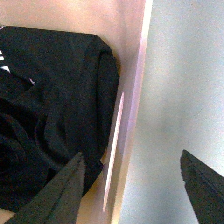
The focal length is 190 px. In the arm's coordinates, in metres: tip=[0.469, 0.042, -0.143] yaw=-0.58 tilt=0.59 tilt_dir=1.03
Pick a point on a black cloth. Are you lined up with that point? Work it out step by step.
Black cloth: at (33, 103)
Where the gripper would land: (127, 155)
Offset right in the image ≈ -0.111 m
Offset up in the image ≈ 0.043 m
Image right, in the arm's axes = (cos(yaw), sin(yaw)) = (cos(-0.58), sin(-0.58)) = (0.836, -0.548)
Image up, in the arm's axes = (-sin(yaw), cos(yaw)) = (0.548, 0.836)
Move = offset right * image right + offset up * image up = -0.111 * (0.836, -0.548) + 0.043 * (0.548, 0.836) = (-0.069, 0.097) m
New position = tip + move = (0.469, 0.042) + (-0.069, 0.097) = (0.400, 0.139) m
Distance to move = sqrt((-0.069)^2 + 0.097^2) = 0.119 m
Lined up (within 0.02 m)? 0.119 >= 0.02, so no
